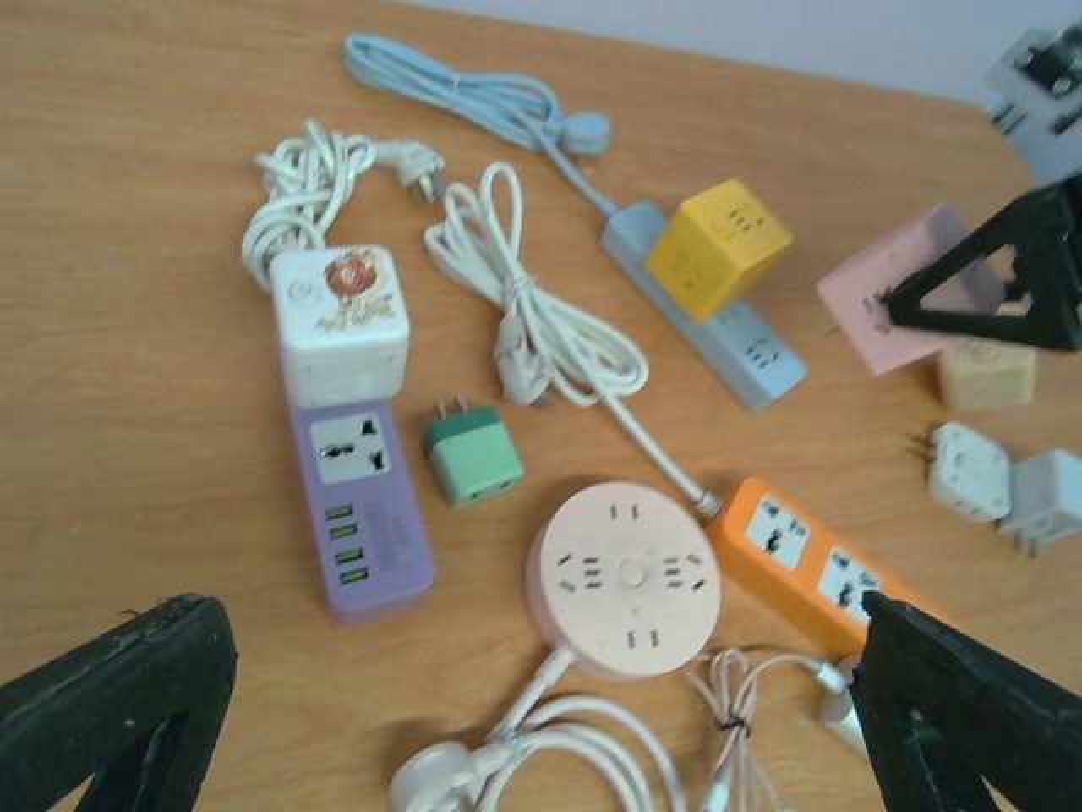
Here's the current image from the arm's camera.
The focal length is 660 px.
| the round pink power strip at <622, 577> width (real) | 9.8 cm |
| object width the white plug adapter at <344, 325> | 5.6 cm |
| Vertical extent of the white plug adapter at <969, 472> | 1.6 cm |
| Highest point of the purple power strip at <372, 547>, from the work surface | 3.1 cm |
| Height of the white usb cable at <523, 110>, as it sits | 3.5 cm |
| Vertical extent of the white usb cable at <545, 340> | 4.5 cm |
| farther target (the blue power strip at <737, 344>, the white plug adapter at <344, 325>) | the blue power strip |
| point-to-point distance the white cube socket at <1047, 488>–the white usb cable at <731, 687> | 28.1 cm |
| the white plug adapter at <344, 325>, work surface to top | 9.0 cm |
